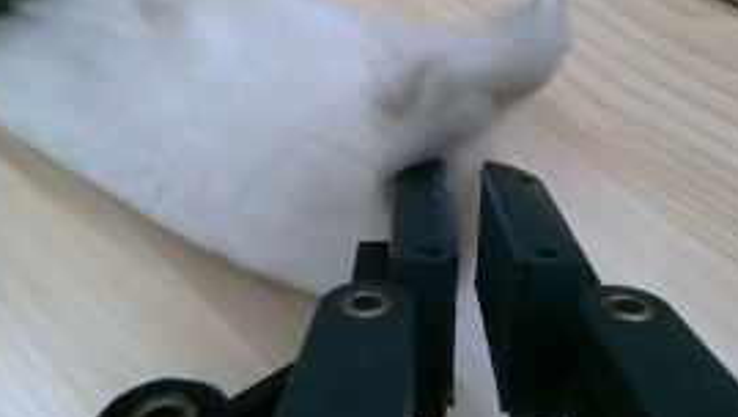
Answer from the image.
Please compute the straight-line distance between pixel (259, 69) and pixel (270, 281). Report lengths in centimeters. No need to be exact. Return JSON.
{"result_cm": 6}
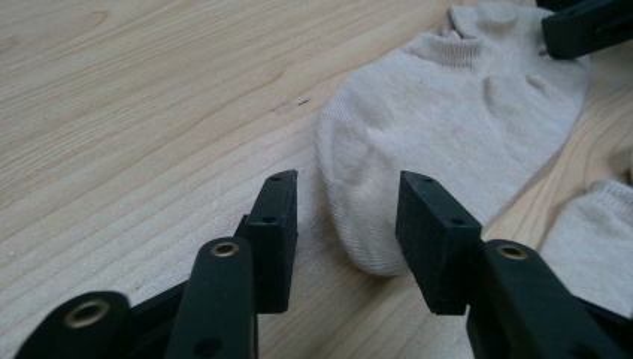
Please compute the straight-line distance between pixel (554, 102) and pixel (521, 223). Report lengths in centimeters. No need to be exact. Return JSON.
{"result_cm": 7}
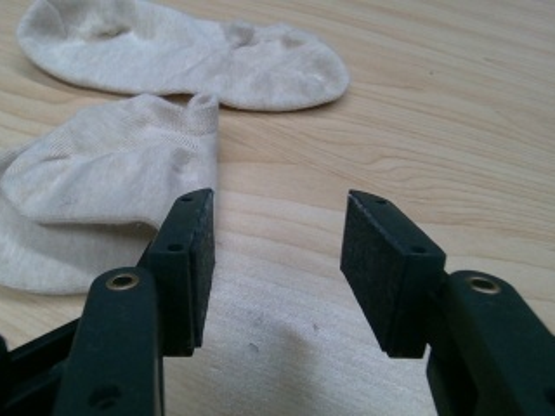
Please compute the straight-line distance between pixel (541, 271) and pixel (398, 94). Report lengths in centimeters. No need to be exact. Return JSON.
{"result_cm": 12}
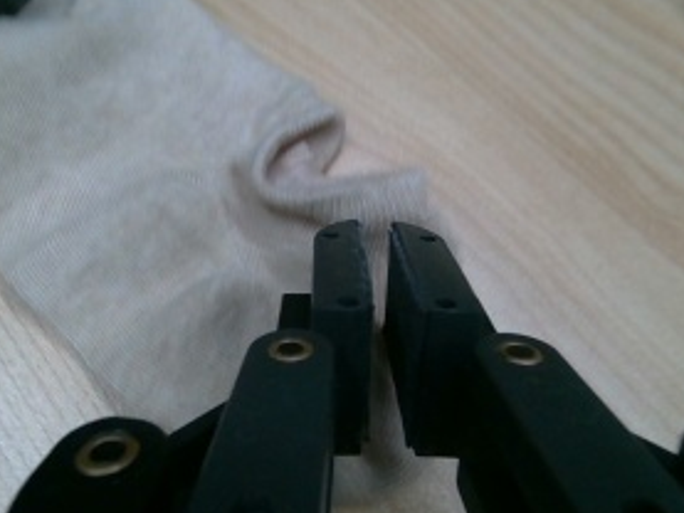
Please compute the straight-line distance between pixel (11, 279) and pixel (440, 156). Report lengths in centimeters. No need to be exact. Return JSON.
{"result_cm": 10}
